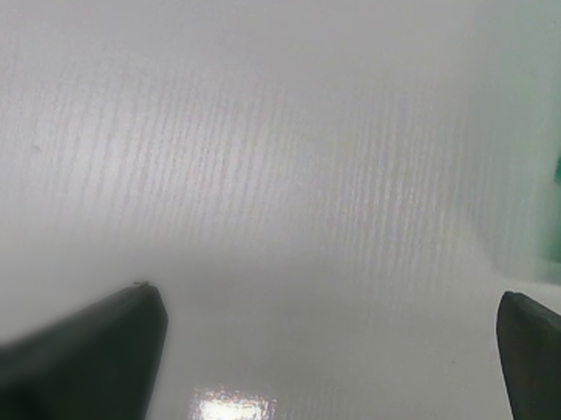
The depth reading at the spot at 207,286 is two hundred sixty-nine millimetres.
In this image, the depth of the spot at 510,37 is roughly two hundred ninety-seven millimetres.
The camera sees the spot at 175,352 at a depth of two hundred sixty-six millimetres.
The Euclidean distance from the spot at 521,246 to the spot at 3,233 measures two hundred thirty-seven millimetres.
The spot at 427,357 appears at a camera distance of two hundred eighty-six millimetres.
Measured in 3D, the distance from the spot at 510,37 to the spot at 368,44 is seventy-six millimetres.
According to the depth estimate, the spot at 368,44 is two hundred eighty-four millimetres from the camera.
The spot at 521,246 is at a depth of two hundred ninety-five millimetres.
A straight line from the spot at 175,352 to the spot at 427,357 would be one hundred eighteen millimetres long.
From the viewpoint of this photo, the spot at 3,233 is two hundred fifty-six millimetres away.
